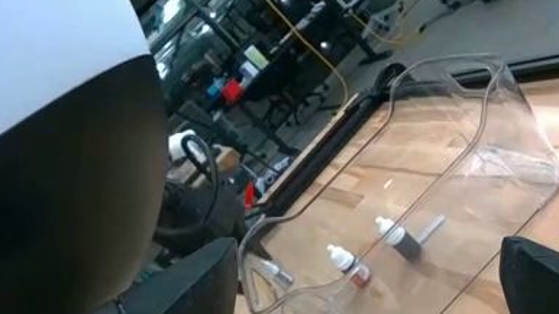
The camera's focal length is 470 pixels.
Determine the axial distance between the fingertips and the white cap at <342, 258>.
Answer:
297 mm
How far to the side of the end effector does the white cap at <342, 258> lie?
Answer:
5 mm left
